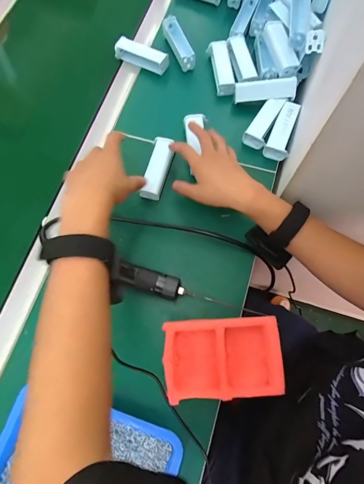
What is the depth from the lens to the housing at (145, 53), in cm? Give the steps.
Edge pixels: (114, 45), (168, 67)
True span across the line of sight ~ 11.2 cm
Span in pixels = sqrt((168 - 114)**2 + (67 - 45)**2) = 58 px
Focal length ~ 290 px
Depth = focal length * true span / span in pixels = 290 * 11.2 / 58 = 56.0 cm
